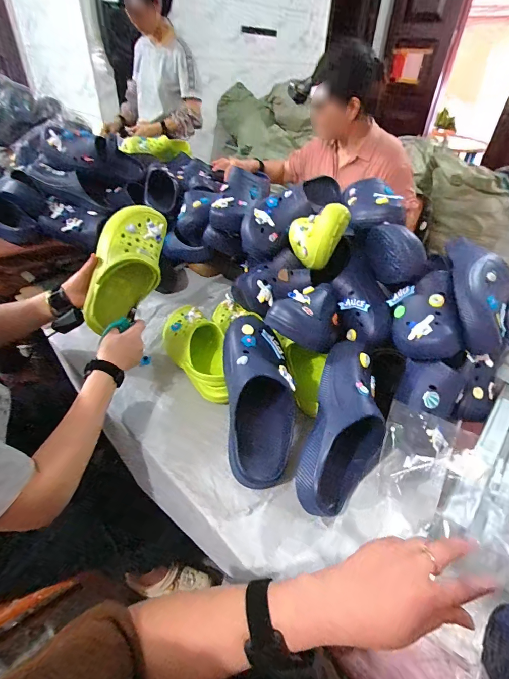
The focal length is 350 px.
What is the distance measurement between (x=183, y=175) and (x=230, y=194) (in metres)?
0.65

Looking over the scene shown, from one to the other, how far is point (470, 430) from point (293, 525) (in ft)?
1.43

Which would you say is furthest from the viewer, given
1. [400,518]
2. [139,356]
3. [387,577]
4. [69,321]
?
[69,321]

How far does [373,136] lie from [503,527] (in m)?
1.29

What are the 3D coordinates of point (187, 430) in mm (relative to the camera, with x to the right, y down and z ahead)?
(-127, 174, 665)

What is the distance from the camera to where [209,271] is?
1.10 metres

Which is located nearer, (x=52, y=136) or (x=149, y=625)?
(x=149, y=625)

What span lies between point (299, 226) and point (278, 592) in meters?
0.69

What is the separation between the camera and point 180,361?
0.74 m

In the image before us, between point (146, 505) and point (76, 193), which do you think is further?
point (76, 193)

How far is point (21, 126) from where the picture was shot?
1.82 metres

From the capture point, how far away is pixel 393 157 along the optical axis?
123.9 cm

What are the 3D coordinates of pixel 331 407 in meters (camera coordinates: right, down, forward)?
(0.126, 0.110, 0.562)

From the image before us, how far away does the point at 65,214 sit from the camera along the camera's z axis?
102.3cm

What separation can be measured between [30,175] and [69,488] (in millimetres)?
969

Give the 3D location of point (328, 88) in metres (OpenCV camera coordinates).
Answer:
(0.245, -0.830, 1.150)

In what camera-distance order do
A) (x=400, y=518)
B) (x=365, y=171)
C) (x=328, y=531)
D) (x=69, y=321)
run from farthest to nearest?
1. (x=365, y=171)
2. (x=69, y=321)
3. (x=328, y=531)
4. (x=400, y=518)

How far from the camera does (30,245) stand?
96.0 cm

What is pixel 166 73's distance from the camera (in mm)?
1716

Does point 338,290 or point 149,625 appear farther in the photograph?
point 338,290

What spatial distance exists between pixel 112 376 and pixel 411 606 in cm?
53.0

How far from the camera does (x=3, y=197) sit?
0.96 m

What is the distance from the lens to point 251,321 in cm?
68.5
